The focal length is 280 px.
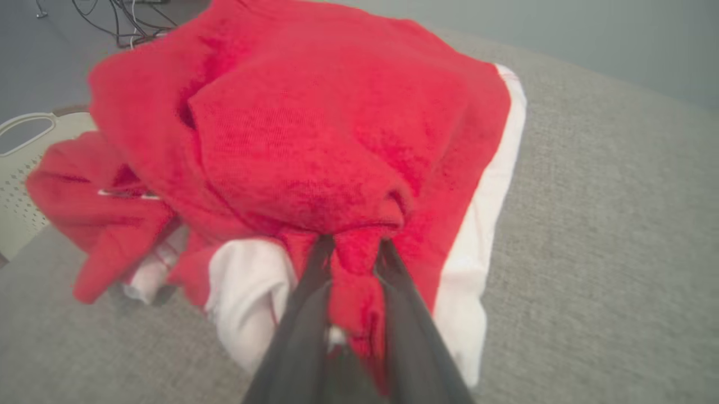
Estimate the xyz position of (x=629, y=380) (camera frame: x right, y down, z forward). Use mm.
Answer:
(87, 53, 83)

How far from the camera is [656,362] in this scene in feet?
0.284

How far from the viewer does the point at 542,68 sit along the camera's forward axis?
7.22 inches

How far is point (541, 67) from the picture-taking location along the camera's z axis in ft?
0.602

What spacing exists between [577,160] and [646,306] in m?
0.071

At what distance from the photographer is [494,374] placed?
0.274 ft

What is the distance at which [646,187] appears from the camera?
0.411ft

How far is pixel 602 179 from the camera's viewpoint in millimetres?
127

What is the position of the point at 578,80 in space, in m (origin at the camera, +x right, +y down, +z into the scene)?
(0.145, -0.090, 0.176)

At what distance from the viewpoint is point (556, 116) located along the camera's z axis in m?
0.151

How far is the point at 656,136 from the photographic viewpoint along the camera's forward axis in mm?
148

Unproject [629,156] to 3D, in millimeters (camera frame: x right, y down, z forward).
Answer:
(139, -31, 137)

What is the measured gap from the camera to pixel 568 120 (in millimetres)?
150

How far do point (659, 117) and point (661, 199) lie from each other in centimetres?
7.9
